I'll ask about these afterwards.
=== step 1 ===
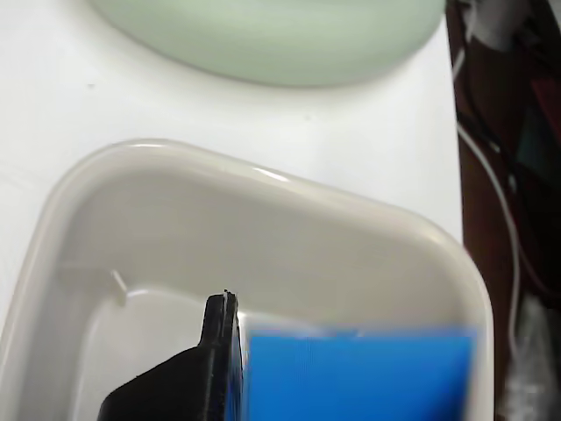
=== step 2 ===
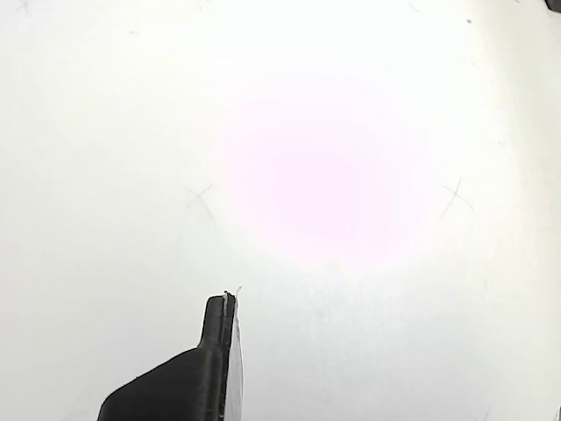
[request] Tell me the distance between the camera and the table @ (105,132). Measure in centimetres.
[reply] 24.4 centimeters
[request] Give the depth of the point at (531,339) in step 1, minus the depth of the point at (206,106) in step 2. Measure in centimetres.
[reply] 79.6 centimeters
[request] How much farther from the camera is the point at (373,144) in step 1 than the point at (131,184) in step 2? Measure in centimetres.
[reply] 15.9 centimeters
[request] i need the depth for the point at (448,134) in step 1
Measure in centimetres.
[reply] 42.8 centimeters
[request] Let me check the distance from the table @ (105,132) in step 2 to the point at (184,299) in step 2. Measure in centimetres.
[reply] 8.1 centimeters
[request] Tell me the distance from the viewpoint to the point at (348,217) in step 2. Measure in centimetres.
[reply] 23.9 centimeters
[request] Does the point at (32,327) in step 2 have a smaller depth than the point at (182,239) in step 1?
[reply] yes
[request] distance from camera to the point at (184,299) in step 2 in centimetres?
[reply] 21.9 centimeters
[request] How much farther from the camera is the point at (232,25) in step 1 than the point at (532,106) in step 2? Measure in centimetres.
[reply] 10.8 centimeters
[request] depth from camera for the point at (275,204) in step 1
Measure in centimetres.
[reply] 25.3 centimeters
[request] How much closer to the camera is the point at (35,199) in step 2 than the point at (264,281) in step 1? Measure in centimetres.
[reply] 6.4 centimeters
